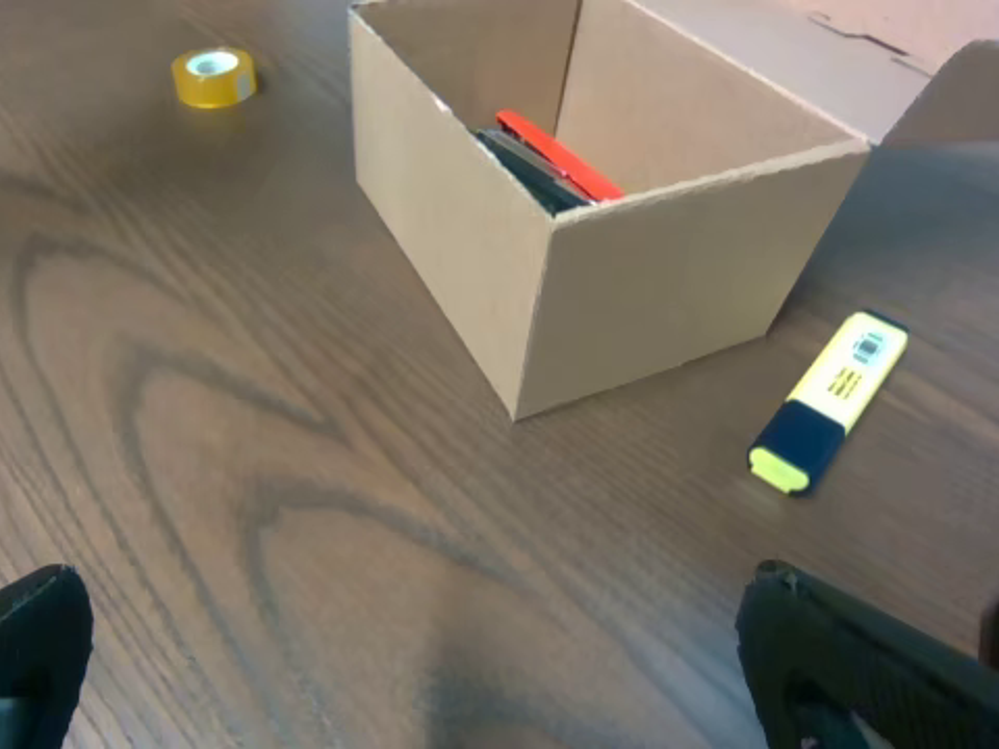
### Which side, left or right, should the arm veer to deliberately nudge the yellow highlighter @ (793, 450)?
right

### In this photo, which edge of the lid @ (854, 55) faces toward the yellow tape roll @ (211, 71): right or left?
left

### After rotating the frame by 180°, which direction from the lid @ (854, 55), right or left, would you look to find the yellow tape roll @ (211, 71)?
right

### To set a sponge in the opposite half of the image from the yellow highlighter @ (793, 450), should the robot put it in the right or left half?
left

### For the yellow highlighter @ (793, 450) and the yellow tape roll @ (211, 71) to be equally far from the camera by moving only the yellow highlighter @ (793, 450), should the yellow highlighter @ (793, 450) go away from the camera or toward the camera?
away from the camera

